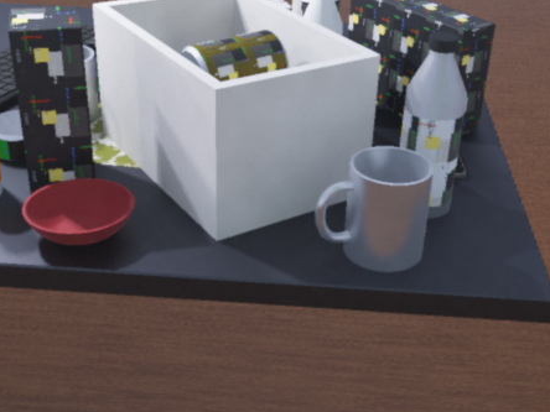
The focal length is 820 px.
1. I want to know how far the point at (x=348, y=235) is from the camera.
The point at (x=348, y=235) is at a depth of 0.826m.
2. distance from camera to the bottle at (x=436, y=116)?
Relative to the camera, the bottle at (x=436, y=116) sits at a depth of 0.849m.
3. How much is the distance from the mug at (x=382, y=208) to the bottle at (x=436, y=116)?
In the real scene, the mug at (x=382, y=208) and the bottle at (x=436, y=116) are separated by 0.133m, point to point.
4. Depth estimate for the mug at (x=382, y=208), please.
The mug at (x=382, y=208) has a depth from the camera of 0.784m.
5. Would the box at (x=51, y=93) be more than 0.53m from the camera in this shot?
yes
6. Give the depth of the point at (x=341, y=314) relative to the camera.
The camera is separated from the point at (x=341, y=314) by 2.220m.
